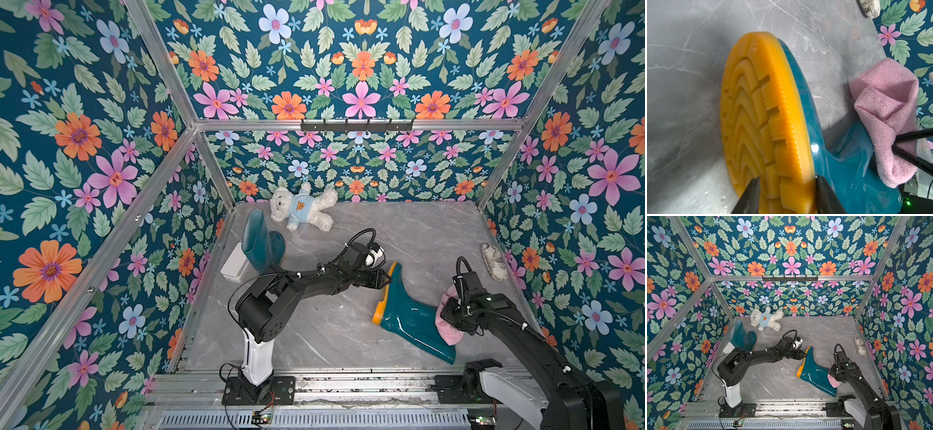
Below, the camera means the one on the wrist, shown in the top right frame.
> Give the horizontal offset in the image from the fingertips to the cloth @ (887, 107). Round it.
Right: 15 cm
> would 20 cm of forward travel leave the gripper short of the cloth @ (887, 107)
No
